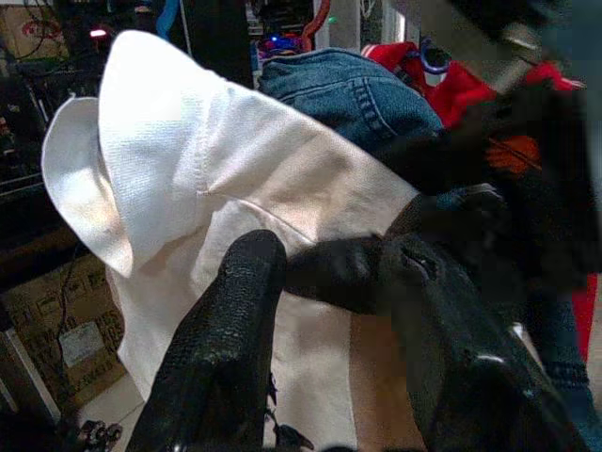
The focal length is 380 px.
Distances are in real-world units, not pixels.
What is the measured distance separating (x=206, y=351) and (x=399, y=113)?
0.767 feet

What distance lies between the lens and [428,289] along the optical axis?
0.240 feet

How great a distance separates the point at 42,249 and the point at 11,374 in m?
0.274

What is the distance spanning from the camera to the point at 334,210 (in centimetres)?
13.8

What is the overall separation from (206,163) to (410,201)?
74 millimetres

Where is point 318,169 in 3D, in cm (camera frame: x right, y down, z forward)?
(0.5, -2.0, 13.7)

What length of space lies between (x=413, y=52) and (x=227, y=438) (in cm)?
47.0

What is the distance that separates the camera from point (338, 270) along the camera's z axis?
128mm

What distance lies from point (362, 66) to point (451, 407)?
0.868 ft

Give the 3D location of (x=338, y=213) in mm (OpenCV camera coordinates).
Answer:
(12, -5, 138)

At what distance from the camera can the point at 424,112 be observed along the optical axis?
10.39 inches

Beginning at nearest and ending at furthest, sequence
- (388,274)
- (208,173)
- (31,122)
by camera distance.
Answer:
(388,274) → (208,173) → (31,122)

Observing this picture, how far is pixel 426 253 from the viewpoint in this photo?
8.1cm

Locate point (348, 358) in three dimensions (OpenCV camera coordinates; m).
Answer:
(0.017, 0.050, 0.147)

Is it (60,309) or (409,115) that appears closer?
(409,115)

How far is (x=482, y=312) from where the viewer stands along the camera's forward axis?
2.65 inches

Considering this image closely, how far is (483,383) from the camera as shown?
6.0 cm

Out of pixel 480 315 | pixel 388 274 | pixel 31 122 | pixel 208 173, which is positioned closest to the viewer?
pixel 480 315

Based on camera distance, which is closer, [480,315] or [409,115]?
[480,315]

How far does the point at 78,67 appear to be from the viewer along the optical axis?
0.906 meters

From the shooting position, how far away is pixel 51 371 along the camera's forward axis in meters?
0.898

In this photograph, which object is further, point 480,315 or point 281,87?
point 281,87
